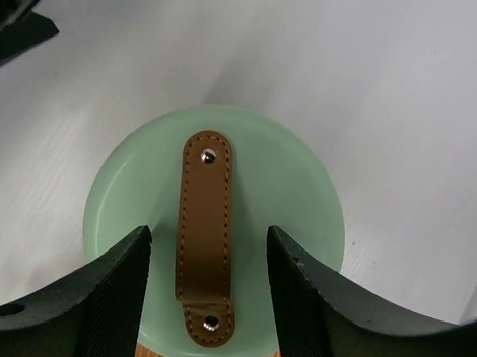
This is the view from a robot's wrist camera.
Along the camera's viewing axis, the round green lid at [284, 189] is fifteen centimetres out.
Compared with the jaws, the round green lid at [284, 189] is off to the right.
